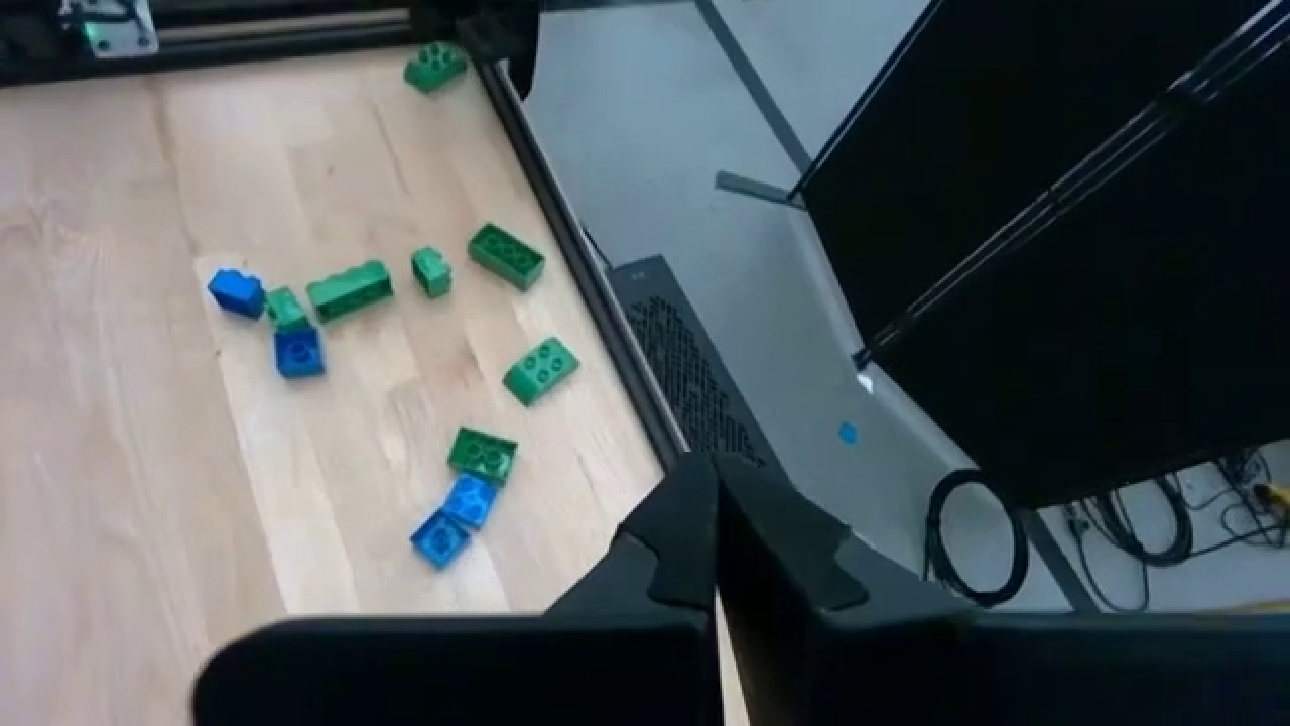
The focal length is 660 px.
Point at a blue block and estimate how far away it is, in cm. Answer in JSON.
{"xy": [234, 289], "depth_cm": 50.7}
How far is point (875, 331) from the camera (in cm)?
169.3
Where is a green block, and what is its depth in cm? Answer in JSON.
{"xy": [494, 249], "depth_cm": 59.5}
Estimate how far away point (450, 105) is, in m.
0.674
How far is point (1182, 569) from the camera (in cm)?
172.8
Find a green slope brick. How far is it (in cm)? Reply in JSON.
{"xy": [343, 293], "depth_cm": 53.0}
